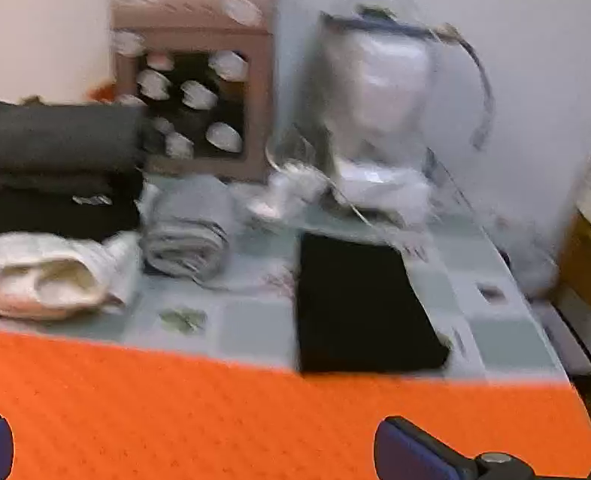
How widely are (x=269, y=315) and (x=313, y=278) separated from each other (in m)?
0.067

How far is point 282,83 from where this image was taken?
1.107 m

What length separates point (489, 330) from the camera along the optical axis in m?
0.647

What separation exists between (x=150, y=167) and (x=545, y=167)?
86.4cm

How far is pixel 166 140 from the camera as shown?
0.959m

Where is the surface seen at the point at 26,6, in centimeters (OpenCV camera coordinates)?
(-55.5, -52.3, 103.4)

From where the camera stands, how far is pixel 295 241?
0.798 meters

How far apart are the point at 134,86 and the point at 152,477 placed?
0.696 meters

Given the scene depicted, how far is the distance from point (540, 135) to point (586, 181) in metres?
0.150

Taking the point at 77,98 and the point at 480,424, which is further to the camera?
the point at 77,98

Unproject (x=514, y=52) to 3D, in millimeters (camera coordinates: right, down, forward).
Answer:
(470, -395, 1068)

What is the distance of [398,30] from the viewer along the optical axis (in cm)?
79.2

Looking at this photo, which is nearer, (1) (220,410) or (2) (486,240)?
(1) (220,410)

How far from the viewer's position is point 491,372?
0.576 metres

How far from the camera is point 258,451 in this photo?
453mm

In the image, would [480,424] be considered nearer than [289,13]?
Yes

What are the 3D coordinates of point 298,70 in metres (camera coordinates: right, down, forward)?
(0.013, -0.340, 1.093)

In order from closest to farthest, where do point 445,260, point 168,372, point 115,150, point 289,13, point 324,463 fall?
point 324,463 → point 168,372 → point 115,150 → point 445,260 → point 289,13

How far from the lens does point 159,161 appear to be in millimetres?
975

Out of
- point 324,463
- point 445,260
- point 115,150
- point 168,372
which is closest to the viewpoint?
point 324,463

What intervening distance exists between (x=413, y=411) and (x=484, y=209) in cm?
82.2

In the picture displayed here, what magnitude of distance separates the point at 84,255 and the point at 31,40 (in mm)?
766

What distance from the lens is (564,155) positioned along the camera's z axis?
1.172 m
